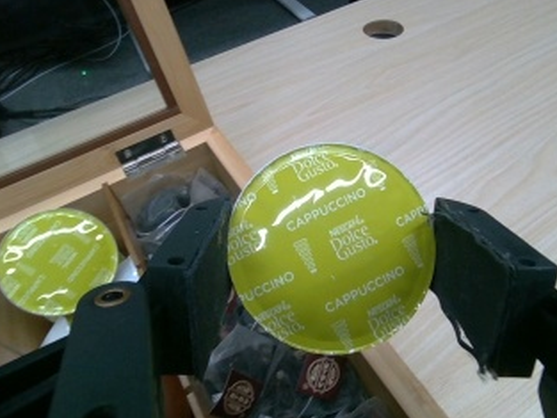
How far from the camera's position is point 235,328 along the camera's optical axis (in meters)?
0.187

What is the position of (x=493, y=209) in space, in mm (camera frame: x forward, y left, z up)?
(283, -163, 0)

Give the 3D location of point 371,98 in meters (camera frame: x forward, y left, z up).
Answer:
(0.387, -0.094, 0.112)

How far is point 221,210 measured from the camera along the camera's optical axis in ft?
0.299

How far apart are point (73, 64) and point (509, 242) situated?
2113mm

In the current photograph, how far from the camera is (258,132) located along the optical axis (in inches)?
14.68

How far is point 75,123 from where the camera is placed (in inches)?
16.03

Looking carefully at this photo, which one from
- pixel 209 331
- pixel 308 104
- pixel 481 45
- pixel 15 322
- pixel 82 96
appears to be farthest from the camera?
pixel 82 96

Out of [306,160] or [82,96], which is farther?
[82,96]

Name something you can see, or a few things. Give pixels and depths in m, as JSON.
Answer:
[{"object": "coffee capsule", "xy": [330, 249], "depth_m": 0.086}, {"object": "wooden box", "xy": [193, 102], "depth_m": 0.258}]

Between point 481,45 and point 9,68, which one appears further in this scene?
point 9,68

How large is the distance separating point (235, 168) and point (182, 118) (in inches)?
2.19

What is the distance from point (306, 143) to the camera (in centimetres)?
35.5

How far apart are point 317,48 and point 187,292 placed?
44.7 centimetres

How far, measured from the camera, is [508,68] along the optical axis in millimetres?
395

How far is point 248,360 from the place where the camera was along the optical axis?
181 millimetres

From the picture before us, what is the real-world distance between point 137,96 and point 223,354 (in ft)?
1.023

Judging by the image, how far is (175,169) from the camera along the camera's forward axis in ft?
0.839
